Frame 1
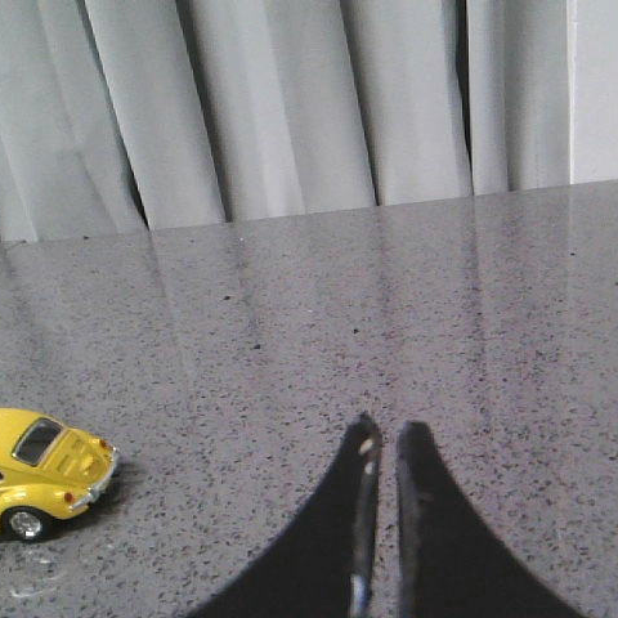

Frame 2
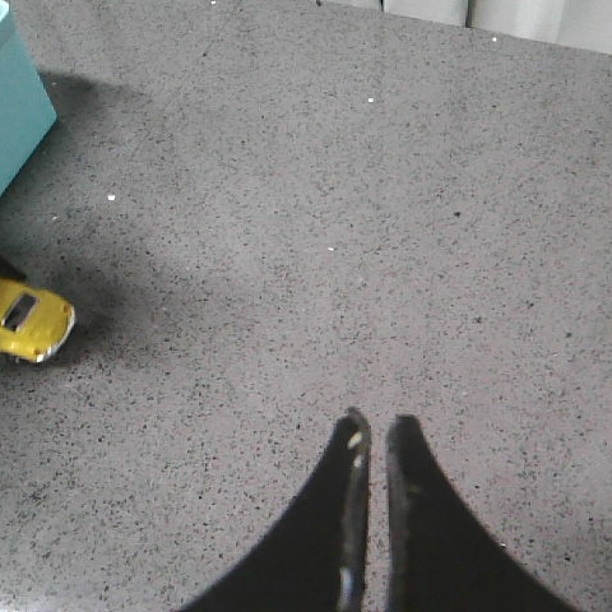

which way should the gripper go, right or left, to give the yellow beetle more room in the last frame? right
